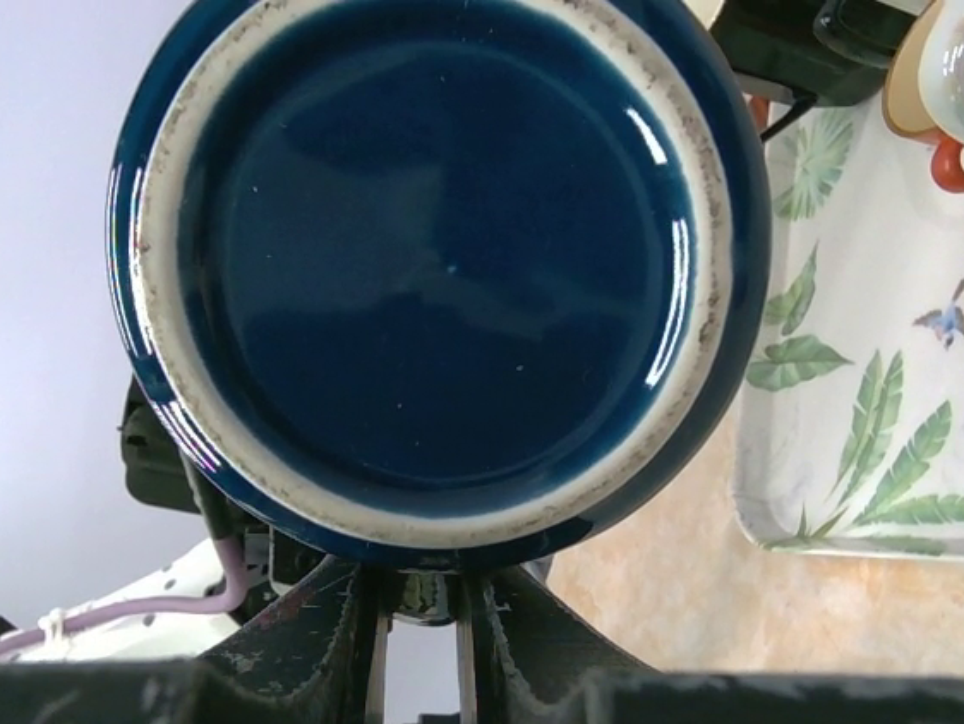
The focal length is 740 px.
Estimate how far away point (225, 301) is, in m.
0.09
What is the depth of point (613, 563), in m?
0.60
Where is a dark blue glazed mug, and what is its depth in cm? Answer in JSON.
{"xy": [439, 213], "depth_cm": 8.9}
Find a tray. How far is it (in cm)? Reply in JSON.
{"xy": [954, 433], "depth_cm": 31.5}
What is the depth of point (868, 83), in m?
0.40
